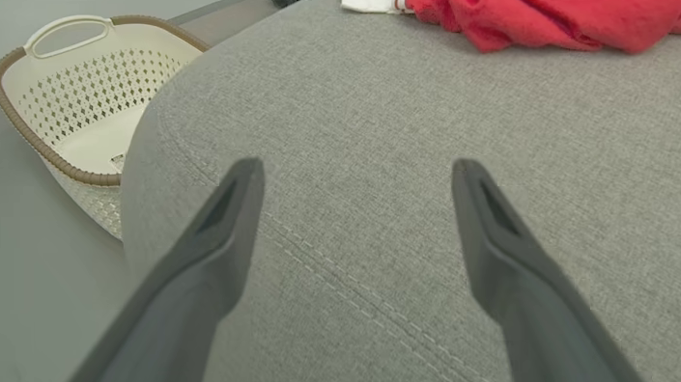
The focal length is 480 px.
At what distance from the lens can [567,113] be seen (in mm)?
243

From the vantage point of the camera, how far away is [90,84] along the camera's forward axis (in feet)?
2.11

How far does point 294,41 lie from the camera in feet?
0.96

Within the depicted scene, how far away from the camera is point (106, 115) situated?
68.3 cm

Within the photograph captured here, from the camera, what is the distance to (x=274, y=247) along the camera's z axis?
0.21 meters

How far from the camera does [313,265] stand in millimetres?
206

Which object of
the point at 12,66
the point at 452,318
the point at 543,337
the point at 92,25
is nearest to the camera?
the point at 543,337

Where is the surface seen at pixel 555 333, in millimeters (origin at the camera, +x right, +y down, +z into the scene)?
(31, 20, 68)

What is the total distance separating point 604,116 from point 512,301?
206 mm

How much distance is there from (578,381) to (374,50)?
244mm

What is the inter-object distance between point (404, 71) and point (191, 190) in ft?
0.44

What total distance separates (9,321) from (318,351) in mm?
420

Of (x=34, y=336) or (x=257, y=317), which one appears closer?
(x=257, y=317)

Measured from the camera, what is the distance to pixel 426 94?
25.5 cm

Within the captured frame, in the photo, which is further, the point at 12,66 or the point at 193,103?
the point at 12,66

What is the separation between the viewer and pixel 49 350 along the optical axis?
455mm

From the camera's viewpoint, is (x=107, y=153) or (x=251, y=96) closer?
(x=251, y=96)

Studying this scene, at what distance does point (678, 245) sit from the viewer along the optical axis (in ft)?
0.65

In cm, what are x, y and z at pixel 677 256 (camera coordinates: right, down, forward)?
(14.0, 2.7, 19.4)

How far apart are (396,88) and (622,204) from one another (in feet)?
0.41

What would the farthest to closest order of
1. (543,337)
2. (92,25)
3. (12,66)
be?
1. (92,25)
2. (12,66)
3. (543,337)

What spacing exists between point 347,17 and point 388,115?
0.10m

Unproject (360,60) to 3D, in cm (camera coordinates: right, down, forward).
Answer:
(1.2, -7.8, 27.5)
